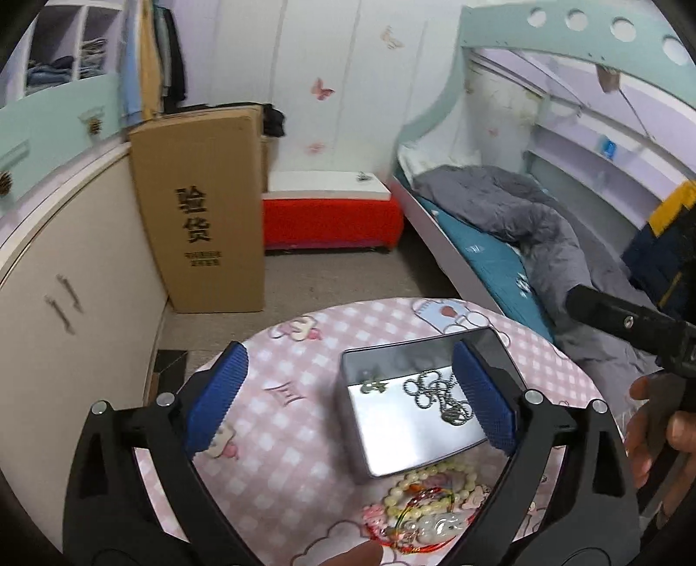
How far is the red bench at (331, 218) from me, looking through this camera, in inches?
About 53.0 in.
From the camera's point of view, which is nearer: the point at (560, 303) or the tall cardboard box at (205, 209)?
The point at (560, 303).
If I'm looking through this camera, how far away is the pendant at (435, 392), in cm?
About 23.1 cm.
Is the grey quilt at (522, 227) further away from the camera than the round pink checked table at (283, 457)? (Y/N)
Y.
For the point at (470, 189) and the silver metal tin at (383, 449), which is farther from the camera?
The point at (470, 189).
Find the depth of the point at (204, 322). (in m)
About 1.060 m.
